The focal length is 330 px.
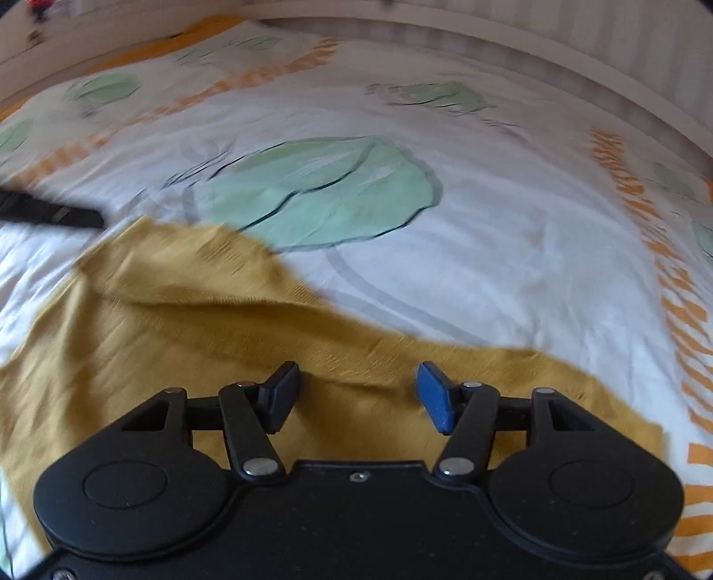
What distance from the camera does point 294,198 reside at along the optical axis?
293 millimetres

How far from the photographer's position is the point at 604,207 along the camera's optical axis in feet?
1.137

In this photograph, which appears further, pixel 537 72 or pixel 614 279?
pixel 537 72

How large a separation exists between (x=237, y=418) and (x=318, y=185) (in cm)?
28.0

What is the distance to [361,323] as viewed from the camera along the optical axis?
0.626 feet

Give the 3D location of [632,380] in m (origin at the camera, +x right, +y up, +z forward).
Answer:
(0.194, -0.063, 0.173)

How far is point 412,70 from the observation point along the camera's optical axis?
749 mm

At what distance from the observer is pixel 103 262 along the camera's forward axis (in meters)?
0.207

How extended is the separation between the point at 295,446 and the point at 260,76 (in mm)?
798

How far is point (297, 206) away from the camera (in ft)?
0.929

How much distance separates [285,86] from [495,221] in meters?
0.559

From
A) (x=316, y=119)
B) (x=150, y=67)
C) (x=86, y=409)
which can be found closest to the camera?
(x=86, y=409)

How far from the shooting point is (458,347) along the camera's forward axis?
18.2 cm

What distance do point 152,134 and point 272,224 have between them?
34.0 centimetres

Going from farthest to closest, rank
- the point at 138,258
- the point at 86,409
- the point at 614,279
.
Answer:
the point at 614,279, the point at 138,258, the point at 86,409

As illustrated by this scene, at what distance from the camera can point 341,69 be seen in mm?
749

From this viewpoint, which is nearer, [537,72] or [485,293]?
[485,293]

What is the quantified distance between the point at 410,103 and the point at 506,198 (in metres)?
0.369

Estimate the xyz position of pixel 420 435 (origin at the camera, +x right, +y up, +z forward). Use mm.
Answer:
(27, -64, 139)

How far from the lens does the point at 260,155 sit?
0.369 m

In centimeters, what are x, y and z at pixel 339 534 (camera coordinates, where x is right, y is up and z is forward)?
(-0.3, -3.7, 4.1)

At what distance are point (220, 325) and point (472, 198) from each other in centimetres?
26.6

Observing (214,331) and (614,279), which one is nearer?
(214,331)
